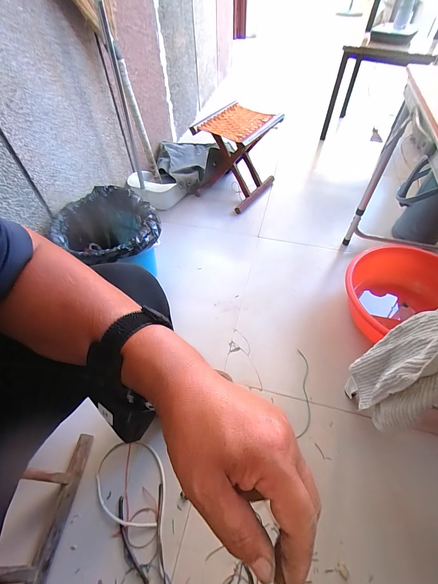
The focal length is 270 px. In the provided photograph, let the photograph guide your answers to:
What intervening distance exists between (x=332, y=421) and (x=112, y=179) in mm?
1117

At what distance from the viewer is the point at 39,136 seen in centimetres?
74.5

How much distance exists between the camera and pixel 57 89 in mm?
776

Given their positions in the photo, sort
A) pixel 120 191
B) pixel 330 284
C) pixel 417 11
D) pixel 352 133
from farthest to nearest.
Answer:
pixel 352 133
pixel 417 11
pixel 330 284
pixel 120 191

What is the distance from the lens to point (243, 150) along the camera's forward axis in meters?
0.941

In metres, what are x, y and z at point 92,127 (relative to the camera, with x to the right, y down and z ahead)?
(-0.435, -0.567, 0.938)

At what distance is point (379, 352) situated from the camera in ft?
1.529

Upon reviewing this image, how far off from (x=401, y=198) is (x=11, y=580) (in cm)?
136.7

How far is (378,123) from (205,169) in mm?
1057

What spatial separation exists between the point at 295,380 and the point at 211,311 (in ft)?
1.069

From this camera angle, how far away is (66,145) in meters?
0.842

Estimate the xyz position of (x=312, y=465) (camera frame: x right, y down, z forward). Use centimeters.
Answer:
(21.3, 39.6, 62.2)

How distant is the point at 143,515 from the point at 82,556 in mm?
128

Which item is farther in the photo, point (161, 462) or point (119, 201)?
point (119, 201)

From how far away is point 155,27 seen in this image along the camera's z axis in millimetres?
1135

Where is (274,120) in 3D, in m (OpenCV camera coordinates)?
(0.213, -0.653, 1.038)

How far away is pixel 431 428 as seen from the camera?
0.673 m

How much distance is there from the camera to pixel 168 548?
0.534 m

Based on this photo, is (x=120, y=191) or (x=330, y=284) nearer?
(x=120, y=191)

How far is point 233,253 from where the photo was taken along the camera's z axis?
1030 millimetres

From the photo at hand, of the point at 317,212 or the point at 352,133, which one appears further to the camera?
the point at 352,133

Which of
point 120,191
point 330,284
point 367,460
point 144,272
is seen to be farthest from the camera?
point 330,284

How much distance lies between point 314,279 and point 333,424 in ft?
1.573
